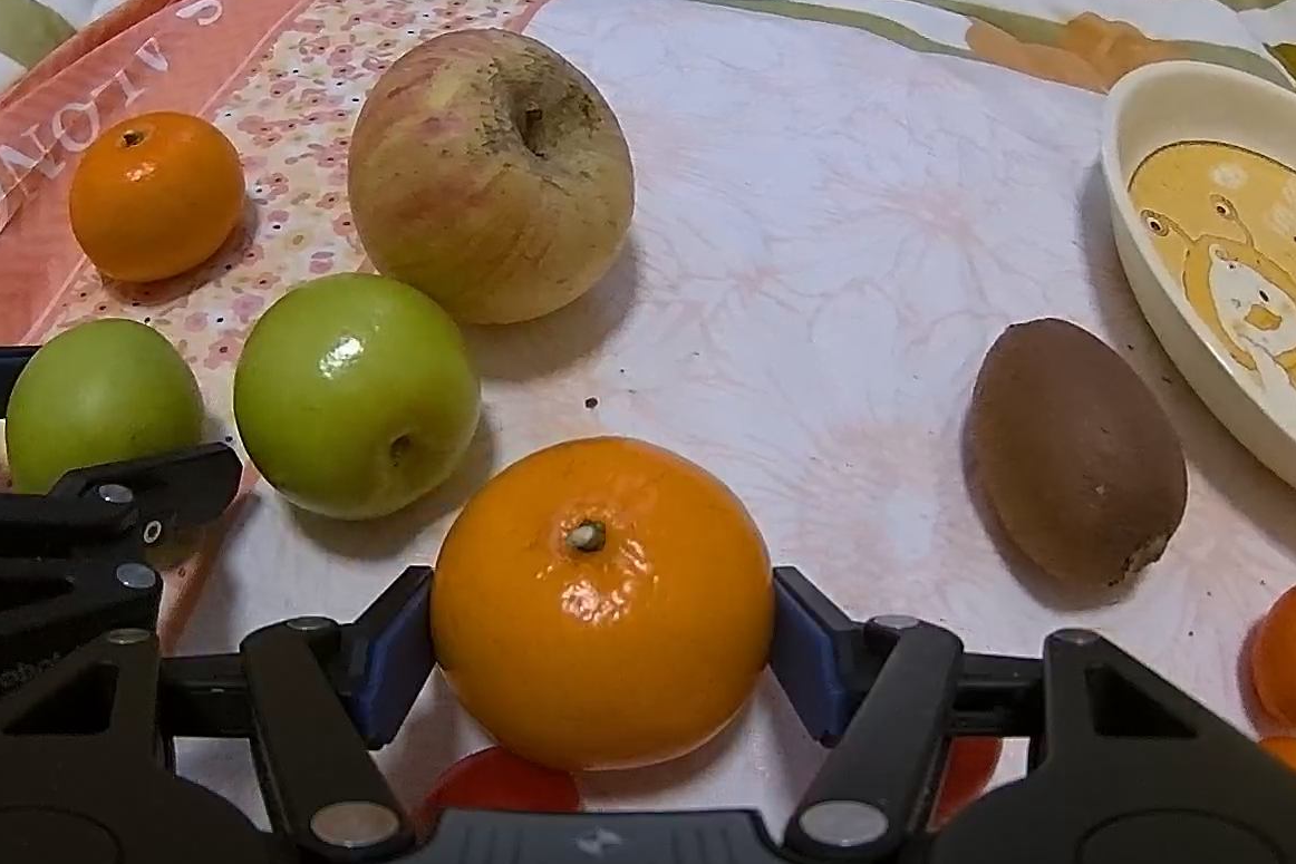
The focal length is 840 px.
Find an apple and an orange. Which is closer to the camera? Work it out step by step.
Apple: pixel (486, 161), depth ~ 17.1 cm
Orange: pixel (598, 613), depth ~ 11.4 cm
Depths: 11.4 < 17.1
Closer to the camera: orange
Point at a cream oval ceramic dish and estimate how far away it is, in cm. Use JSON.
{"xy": [1280, 351], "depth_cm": 19.8}
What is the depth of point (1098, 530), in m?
0.151
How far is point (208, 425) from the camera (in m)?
0.207
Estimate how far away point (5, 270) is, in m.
0.231
